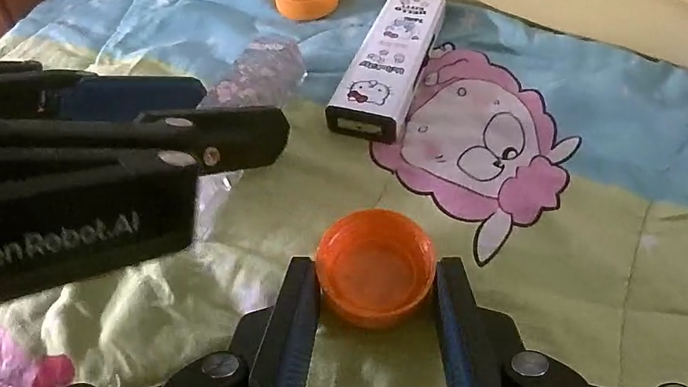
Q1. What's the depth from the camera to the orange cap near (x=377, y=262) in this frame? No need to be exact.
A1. Looks like 0.12m.

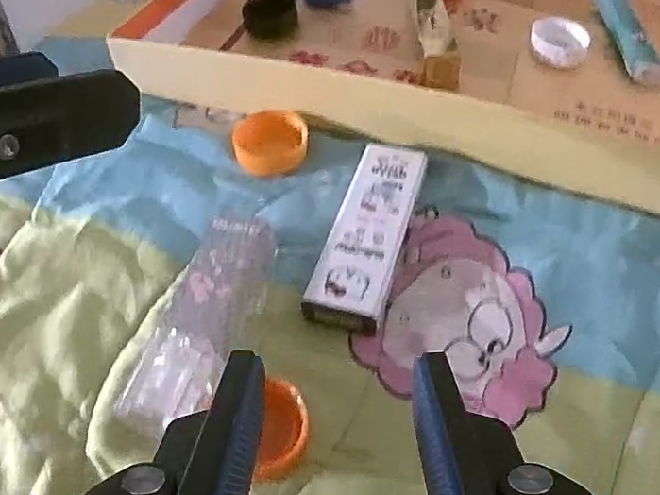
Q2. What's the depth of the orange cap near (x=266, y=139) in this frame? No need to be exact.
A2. Looks like 0.24m.

